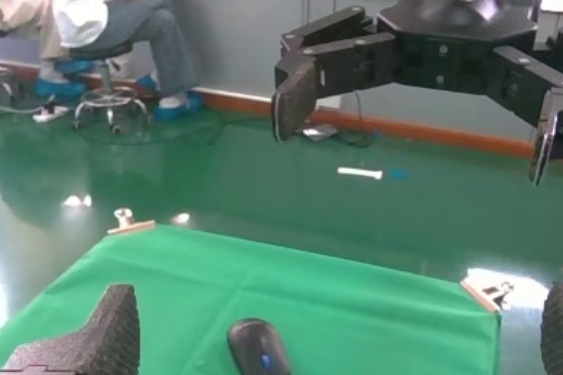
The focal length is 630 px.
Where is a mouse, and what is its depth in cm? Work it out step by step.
Pixel: (260, 352)
Opposite edges: (234, 362), (284, 344)
Size in pixels = √((284 - 234)² + (362 - 344)²) = 53 px
True size ≈ 6.0 cm
Distance = focal length · true size / size in pixels = 630 · 6.0 / 53 = 71.3 cm
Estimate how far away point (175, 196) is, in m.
2.453
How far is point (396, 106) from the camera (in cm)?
303.2
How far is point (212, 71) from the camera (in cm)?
314.6
